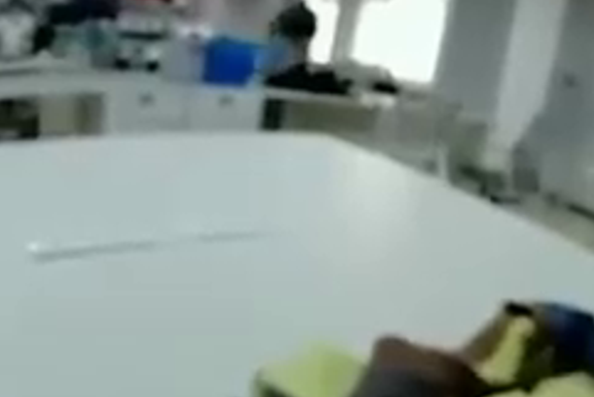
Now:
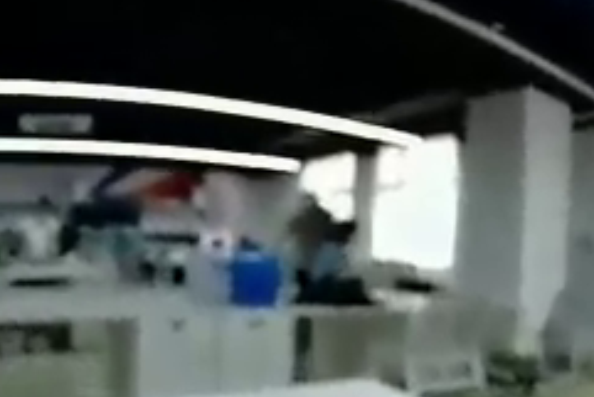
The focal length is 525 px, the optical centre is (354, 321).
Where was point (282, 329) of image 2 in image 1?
[251, 107]
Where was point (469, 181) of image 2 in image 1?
[459, 1]
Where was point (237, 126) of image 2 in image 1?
out of view
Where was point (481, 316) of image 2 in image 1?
[453, 122]
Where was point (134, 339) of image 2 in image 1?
[101, 114]
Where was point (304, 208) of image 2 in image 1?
[289, 7]
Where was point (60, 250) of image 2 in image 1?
[33, 47]
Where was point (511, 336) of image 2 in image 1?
[481, 149]
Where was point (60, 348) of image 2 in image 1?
[27, 142]
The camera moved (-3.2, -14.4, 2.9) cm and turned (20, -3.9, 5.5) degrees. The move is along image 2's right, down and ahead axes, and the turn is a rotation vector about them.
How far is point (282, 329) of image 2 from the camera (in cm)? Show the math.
Match in image 1: (251, 107)
Lens distortion: too large to triangulate
Depth: about 256.3 cm
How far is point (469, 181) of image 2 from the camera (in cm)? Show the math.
Match in image 1: (459, 1)
Lens distortion: too large to triangulate
Depth: about 449.1 cm
